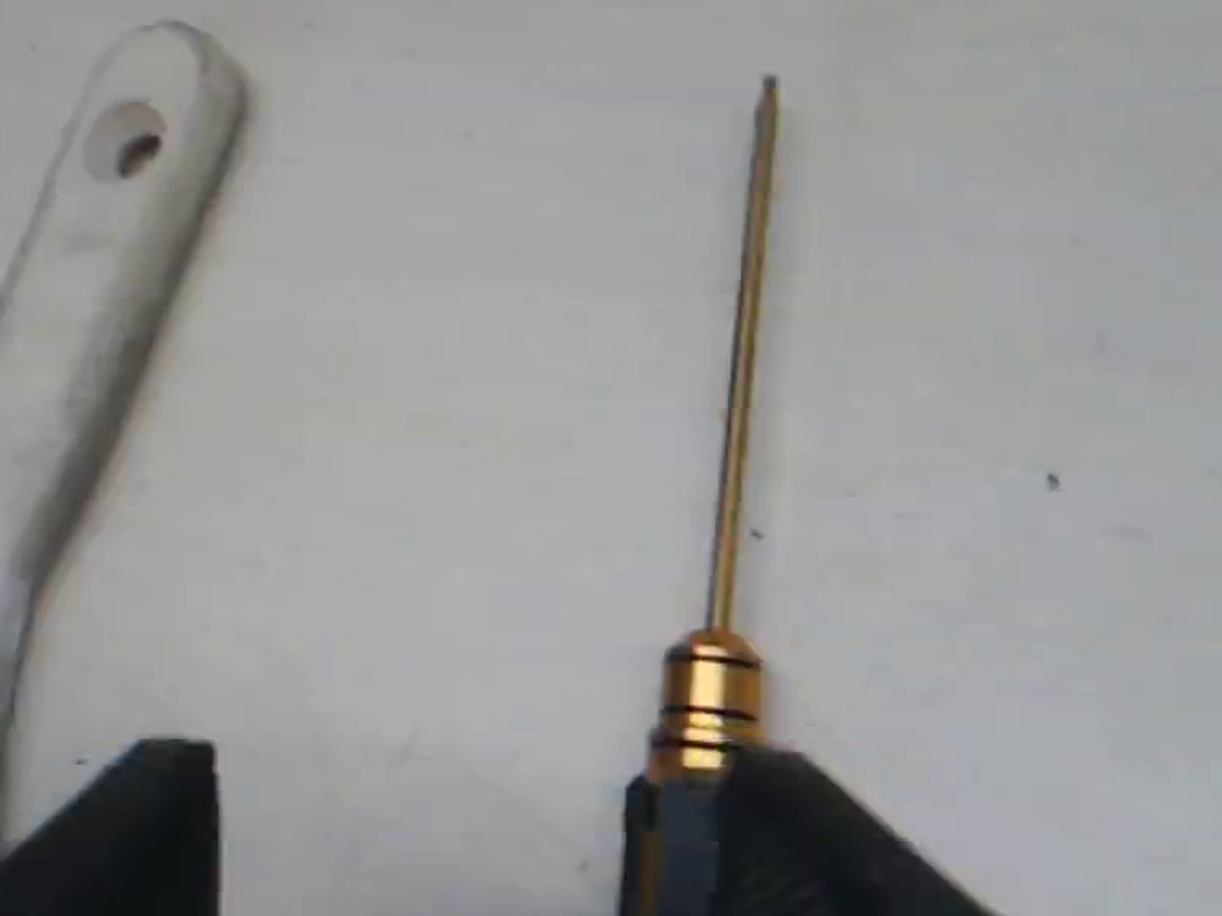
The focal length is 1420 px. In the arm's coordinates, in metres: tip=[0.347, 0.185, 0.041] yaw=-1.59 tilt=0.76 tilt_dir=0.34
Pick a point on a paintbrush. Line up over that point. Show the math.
Paintbrush: at (37, 400)
Spot straight below the gripper: (617, 908)
Error right in the picture ≈ -0.088 m
Error up in the picture ≈ 0.076 m
Picture right, in the arm's axes = (cos(yaw), sin(yaw)) = (cos(-1.59), sin(-1.59)) = (-0.019, -1.000)
Picture up, in the arm's axes = (-sin(yaw), cos(yaw)) = (1.000, -0.019)
Move = error right × picture right + error up × picture up = -0.088 × (-0.019, -1.000) + 0.076 × (1.000, -0.019) = (0.078, 0.087) m
Goal = tip + move = (0.347, 0.185) + (0.078, 0.087) = (0.425, 0.272) m
Length of the move = √(0.078² + 0.087²) = 0.117 m
Lined up before moving (within 0.02 m)? 0.117 ≥ 0.02, so no
